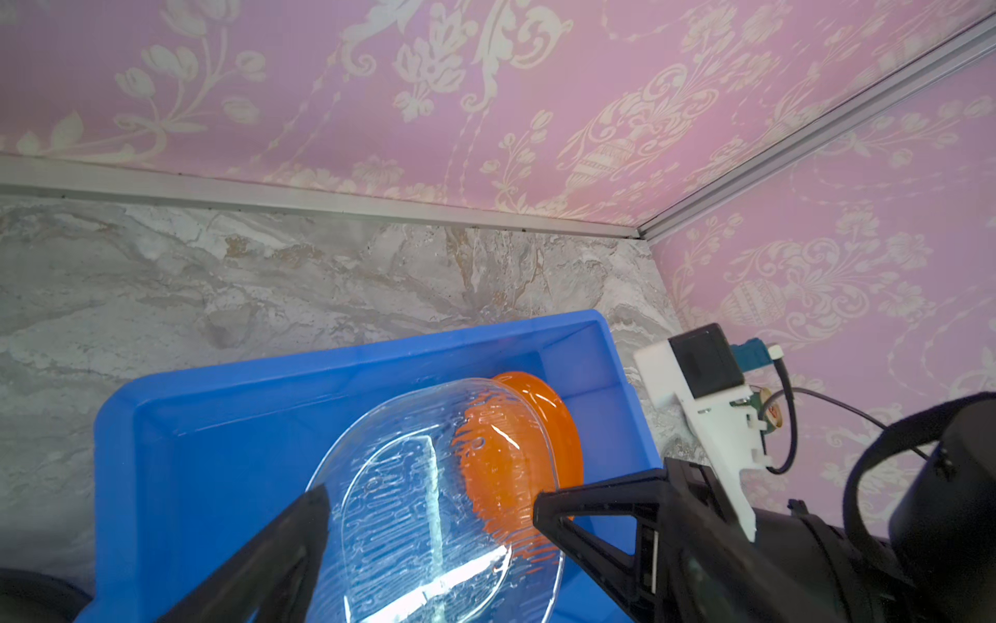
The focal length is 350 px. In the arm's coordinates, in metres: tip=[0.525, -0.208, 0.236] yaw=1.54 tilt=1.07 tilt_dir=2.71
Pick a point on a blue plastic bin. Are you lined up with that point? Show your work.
Blue plastic bin: pixel (216, 439)
Spot straight below the gripper: (320, 503)
Offset right in the picture ≈ -0.071 m
Offset up in the picture ≈ 0.036 m
Picture right, in the arm's axes = (cos(yaw), sin(yaw)) = (cos(1.54), sin(1.54)) = (0.031, 1.000)
Picture up, in the arm's axes = (-sin(yaw), cos(yaw)) = (-1.000, 0.031)
Move = offset right × picture right + offset up × picture up = -0.071 × (0.031, 1.000) + 0.036 × (-1.000, 0.031) = (-0.038, -0.070) m
Goal = tip + move = (0.525, -0.208) + (-0.038, -0.070) = (0.487, -0.278) m
Distance to move = √((-0.038)² + (-0.070)²) = 0.080 m
Lined up (within 0.02 m)? 0.080 ≥ 0.02, so no
